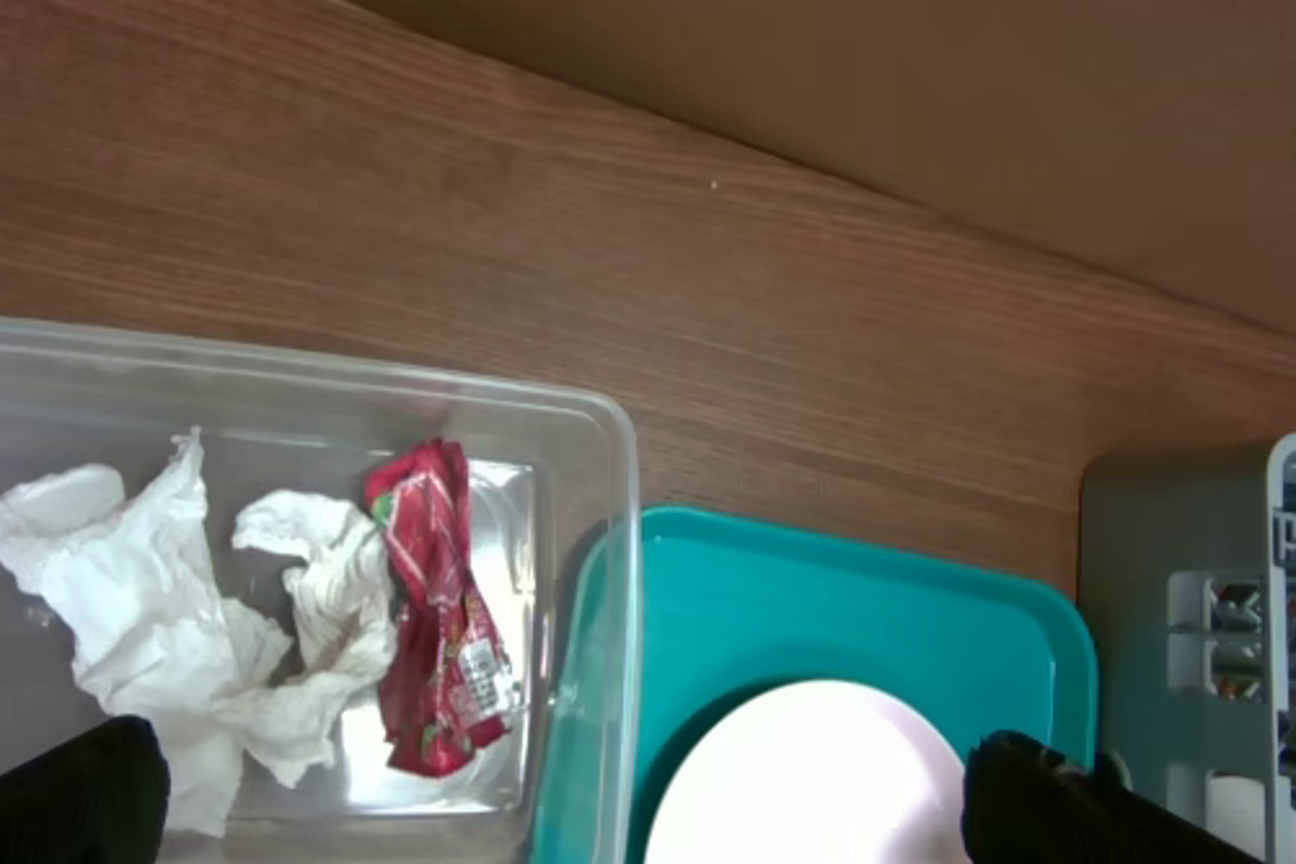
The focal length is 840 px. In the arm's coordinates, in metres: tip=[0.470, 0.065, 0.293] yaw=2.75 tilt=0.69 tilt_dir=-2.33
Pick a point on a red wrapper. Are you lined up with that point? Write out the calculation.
Red wrapper: at (433, 609)
Going straight down, the gripper lands at: (387, 657)
Offset right in the image ≈ 0.019 m
Offset up in the image ≈ 0.020 m
Image right, in the arm's axes = (cos(yaw), sin(yaw)) = (cos(2.75), sin(2.75)) = (-0.924, 0.382)
Image up, in the arm's axes = (-sin(yaw), cos(yaw)) = (-0.382, -0.924)
Move = offset right × image right + offset up × image up = 0.019 × (-0.924, 0.382) + 0.020 × (-0.382, -0.924) = (-0.025, -0.011) m
Target = tip + move = (0.470, 0.065) + (-0.025, -0.011) = (0.445, 0.054) m
Distance to move = √((-0.025)² + (-0.011)²) = 0.027 m
Lined up (within 0.02 m)? 0.027 ≥ 0.02, so no
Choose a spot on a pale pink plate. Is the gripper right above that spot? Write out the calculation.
Pale pink plate: at (800, 816)
Going straight down, the gripper lands at: (387, 657)
Offset right in the image ≈ 0.207 m
Offset up in the image ≈ -0.080 m
Image right, in the arm's axes = (cos(yaw), sin(yaw)) = (cos(2.75), sin(2.75)) = (-0.924, 0.382)
Image up, in the arm's axes = (-sin(yaw), cos(yaw)) = (-0.382, -0.924)
Move = offset right × image right + offset up × image up = 0.207 × (-0.924, 0.382) + (-0.080) × (-0.382, -0.924) = (-0.161, 0.153) m
Target = tip + move = (0.470, 0.065) + (-0.161, 0.153) = (0.309, 0.218) m
Distance to move = √((-0.161)² + 0.153²) = 0.222 m
Lined up (within 0.02 m)? 0.222 ≥ 0.02, so no
